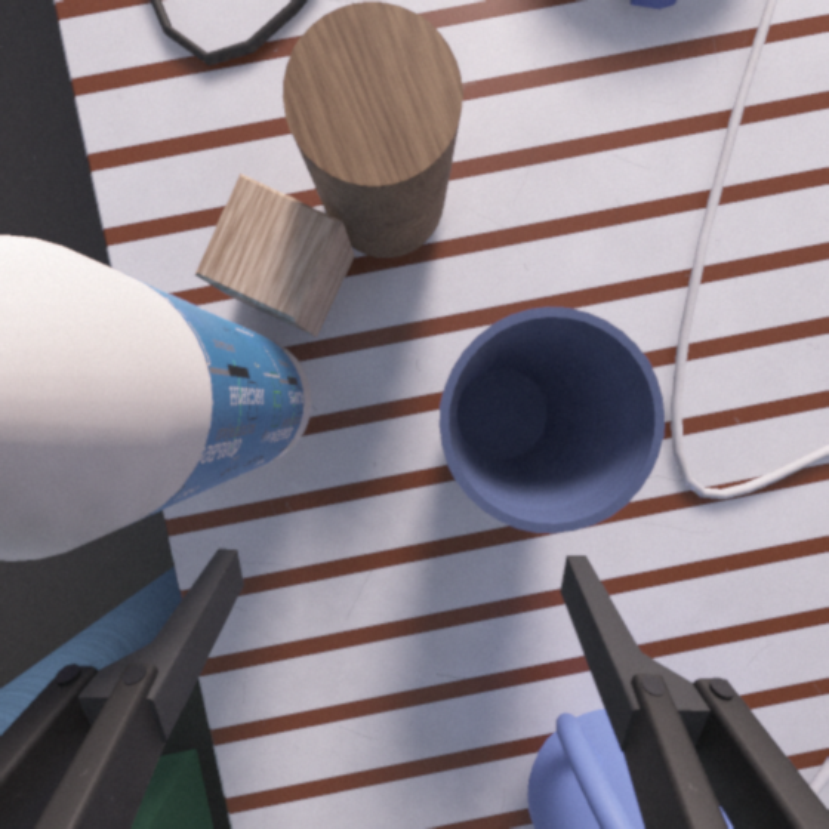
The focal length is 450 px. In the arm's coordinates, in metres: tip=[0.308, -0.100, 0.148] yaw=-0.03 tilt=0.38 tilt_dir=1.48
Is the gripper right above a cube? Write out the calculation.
Cube: at (277, 255)
Going straight down, the gripper lands at: (403, 514)
Gap right in the picture: about -0.048 m
Gap up in the picture: about 0.109 m
Picture right, in the arm's axes = (cos(yaw), sin(yaw)) = (cos(-0.03), sin(-0.03)) = (1.000, -0.030)
Picture up, in the arm's axes = (-sin(yaw), cos(yaw)) = (0.030, 1.000)
Move = gap right * picture right + gap up * picture up = -0.048 * (1.000, -0.030) + 0.109 * (0.030, 1.000) = (-0.045, 0.110) m
Goal = tip + move = (0.308, -0.100) + (-0.045, 0.110) = (0.263, 0.010) m
Distance to move = sqrt((-0.045)^2 + 0.110^2) = 0.119 m
Lined up (within 0.02 m)? 0.119 >= 0.02, so no
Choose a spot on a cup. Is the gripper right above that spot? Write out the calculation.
Cup: at (551, 419)
Going straight down, the gripper lands at: (403, 514)
Gap right in the picture: about 0.068 m
Gap up in the picture: about 0.047 m
Picture right, in the arm's axes = (cos(yaw), sin(yaw)) = (cos(-0.03), sin(-0.03)) = (1.000, -0.030)
Picture up, in the arm's axes = (-sin(yaw), cos(yaw)) = (0.030, 1.000)
Move = gap right * picture right + gap up * picture up = 0.068 * (1.000, -0.030) + 0.047 * (0.030, 1.000) = (0.069, 0.045) m
Goal = tip + move = (0.308, -0.100) + (0.069, 0.045) = (0.377, -0.055) m
Distance to move = sqrt(0.069^2 + 0.045^2) = 0.082 m
Lined up (within 0.02 m)? 0.082 >= 0.02, so no
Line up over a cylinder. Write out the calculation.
Cylinder: at (376, 122)
Going straight down, the gripper lands at: (403, 514)
Gap right in the picture: about -0.009 m
Gap up in the picture: about 0.142 m
Picture right, in the arm's axes = (cos(yaw), sin(yaw)) = (cos(-0.03), sin(-0.03)) = (1.000, -0.030)
Picture up, in the arm's axes = (-sin(yaw), cos(yaw)) = (0.030, 1.000)
Move = gap right * picture right + gap up * picture up = -0.009 * (1.000, -0.030) + 0.142 * (0.030, 1.000) = (-0.005, 0.142) m
Goal = tip + move = (0.308, -0.100) + (-0.005, 0.142) = (0.303, 0.042) m
Distance to move = sqrt((-0.005)^2 + 0.142^2) = 0.142 m
Lined up before the move (within 0.02 m)? 0.142 >= 0.02, so no
